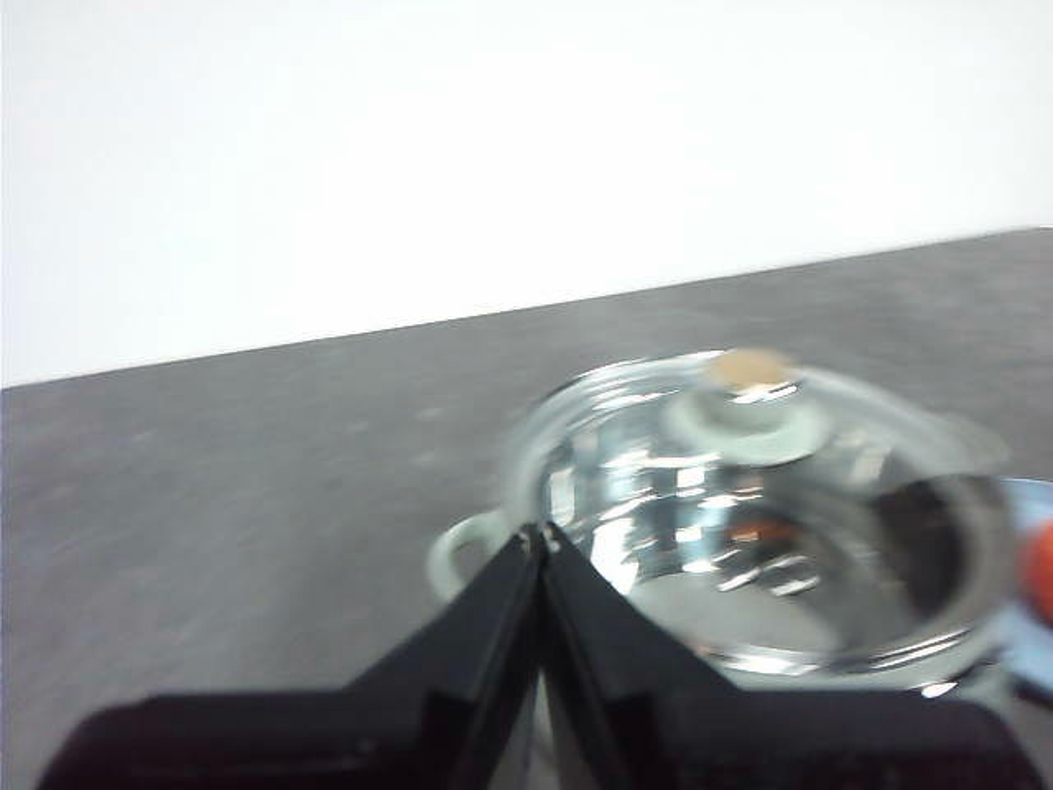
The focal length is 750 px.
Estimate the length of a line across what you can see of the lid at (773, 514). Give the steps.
Real size ~ 23.1 cm
Endpoints: (521, 427), (999, 593)
Apparent size = sqrt((999 - 521)**2 + (593 - 427)**2) = 506 px
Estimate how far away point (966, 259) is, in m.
0.930
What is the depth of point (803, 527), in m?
0.431
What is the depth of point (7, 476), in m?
0.614
